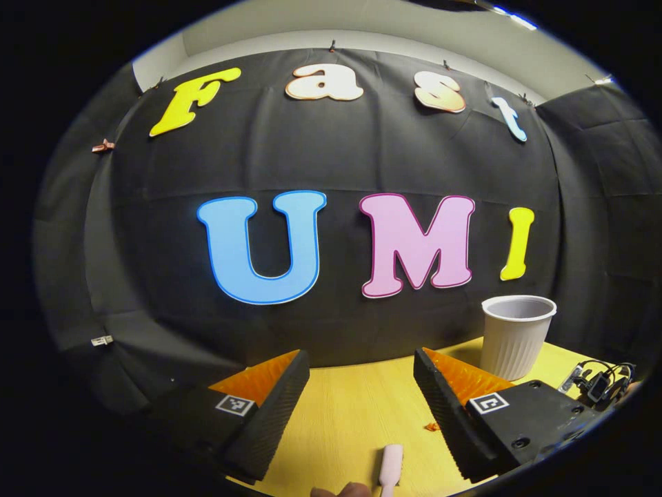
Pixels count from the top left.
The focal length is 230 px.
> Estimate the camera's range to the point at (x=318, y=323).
0.582 m
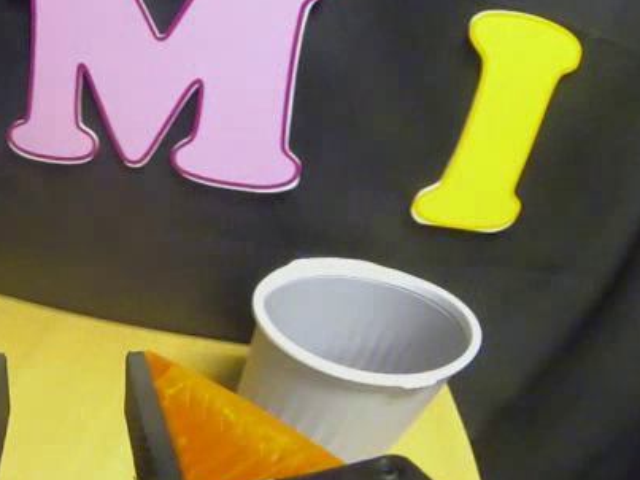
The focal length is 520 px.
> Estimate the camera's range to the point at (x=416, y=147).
0.592 m
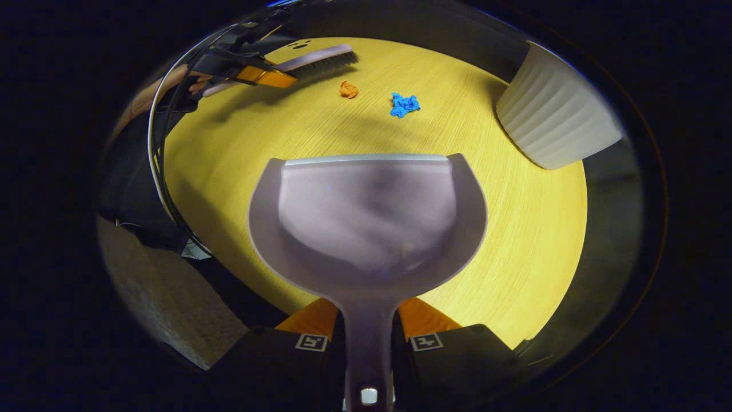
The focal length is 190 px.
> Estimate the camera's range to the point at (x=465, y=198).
0.157 m
